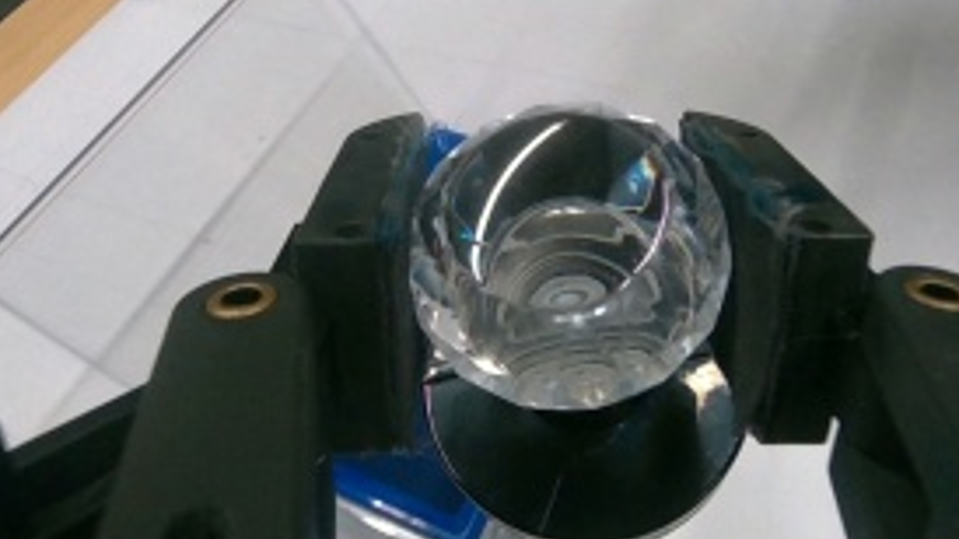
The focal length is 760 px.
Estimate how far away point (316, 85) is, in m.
0.252
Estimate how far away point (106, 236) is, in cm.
20.2
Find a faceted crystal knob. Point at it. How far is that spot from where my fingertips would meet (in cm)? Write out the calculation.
Where the fingertips would meet: pixel (549, 195), depth ~ 10.8 cm
Faceted crystal knob: pixel (568, 225), depth ~ 8.9 cm
Ahead = object depth - fingertip depth = 8.9 - 10.8 = -1.9 cm
Right of the fingertips ~ 0.1 cm
Down from the fingertips ~ 0.4 cm
Total distance = sqrt(ahead**2 + right**2 + down**2) = sqrt((-1.9)**2 + 0.1**2 + 0.4**2) = 1.9 cm
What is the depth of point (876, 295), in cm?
7.8
